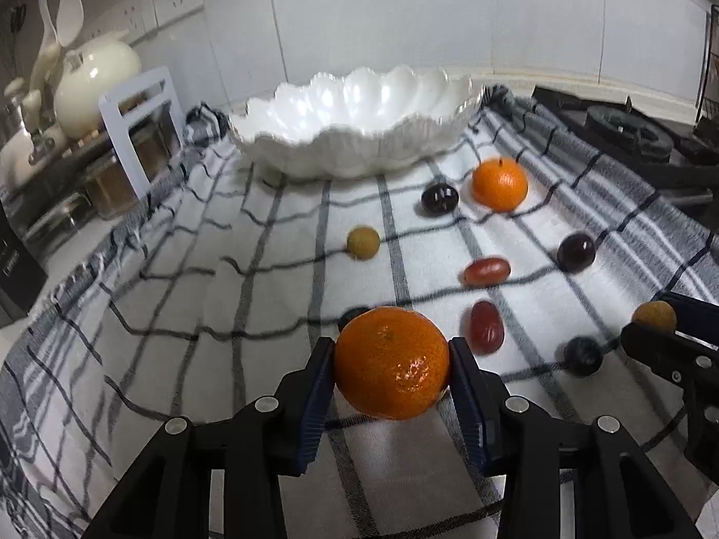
The width across the orange at (390,352) works out to 0.040 m.
Of the orange at (390,352) and the white scalloped bowl, the one farther from the camera is the white scalloped bowl.
